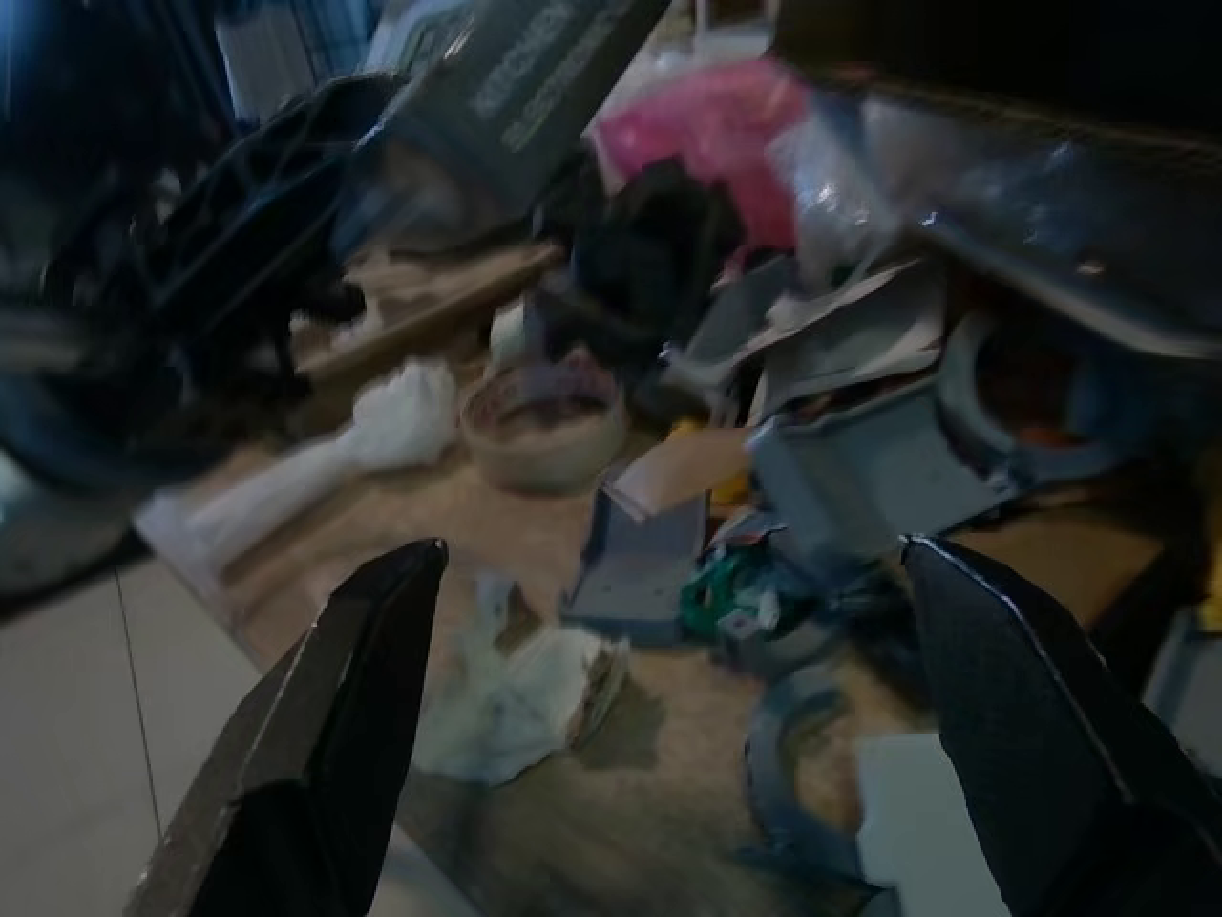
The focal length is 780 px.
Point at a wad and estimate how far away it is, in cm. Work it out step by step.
Position in the image: (514, 684)
Opposite edges: (483, 782), (553, 623)
Size in the image = sqrt((553 - 483)^2 + (782 - 623)^2) = 174 px
Physical size ≈ 5.4 cm
Distance from the camera = focal length * physical size / size in the image = 780 * 5.4 / 174 = 24.2 cm
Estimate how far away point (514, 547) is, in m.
0.307
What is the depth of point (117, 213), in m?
0.159
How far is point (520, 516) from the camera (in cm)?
32.5
